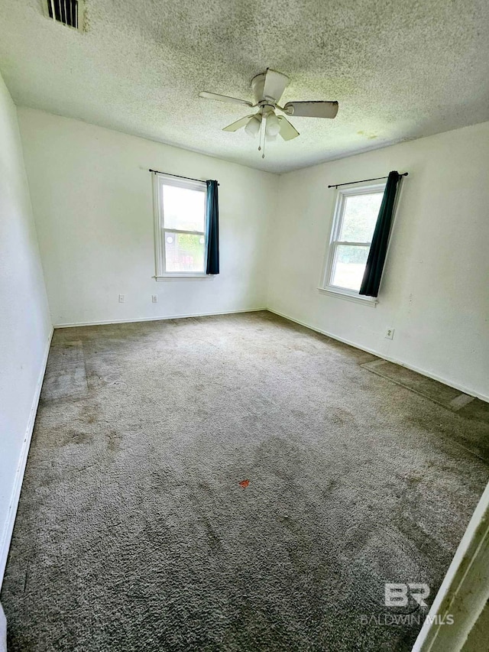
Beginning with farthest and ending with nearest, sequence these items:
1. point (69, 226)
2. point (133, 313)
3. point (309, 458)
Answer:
point (133, 313) → point (69, 226) → point (309, 458)

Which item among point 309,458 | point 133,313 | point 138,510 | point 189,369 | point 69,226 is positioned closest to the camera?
point 138,510

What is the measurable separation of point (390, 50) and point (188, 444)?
287 centimetres

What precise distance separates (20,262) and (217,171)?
3130 mm

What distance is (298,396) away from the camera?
2.31 m

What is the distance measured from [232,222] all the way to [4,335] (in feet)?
12.1

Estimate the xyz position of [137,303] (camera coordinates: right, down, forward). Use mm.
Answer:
(-1670, -345, 3934)

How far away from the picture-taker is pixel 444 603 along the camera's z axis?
532 mm

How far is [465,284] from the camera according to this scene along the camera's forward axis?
2492mm

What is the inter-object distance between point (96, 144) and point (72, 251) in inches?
54.0

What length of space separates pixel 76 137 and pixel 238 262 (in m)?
2.75

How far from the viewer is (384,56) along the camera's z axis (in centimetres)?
167

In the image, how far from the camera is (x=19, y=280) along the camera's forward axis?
6.25ft

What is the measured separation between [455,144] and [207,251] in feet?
10.5

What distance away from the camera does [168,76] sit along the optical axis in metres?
2.04

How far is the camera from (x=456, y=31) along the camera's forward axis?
1442 mm

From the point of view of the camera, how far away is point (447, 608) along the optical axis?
0.52 meters

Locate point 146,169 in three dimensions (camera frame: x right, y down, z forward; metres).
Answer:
(-1.36, -2.18, 3.51)

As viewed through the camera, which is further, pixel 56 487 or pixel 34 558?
pixel 56 487

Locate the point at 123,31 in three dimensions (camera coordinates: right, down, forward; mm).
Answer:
(-782, -1898, 1632)

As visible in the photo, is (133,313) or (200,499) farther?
(133,313)

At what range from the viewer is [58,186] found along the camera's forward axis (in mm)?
3104

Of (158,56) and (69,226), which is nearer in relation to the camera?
(158,56)
